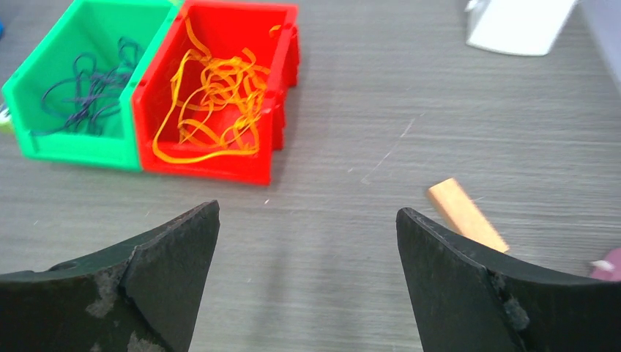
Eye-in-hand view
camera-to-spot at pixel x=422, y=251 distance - 11.5 centimetres.
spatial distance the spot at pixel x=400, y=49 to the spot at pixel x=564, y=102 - 18.9 centimetres.
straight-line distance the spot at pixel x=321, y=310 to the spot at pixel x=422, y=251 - 16.1 centimetres.
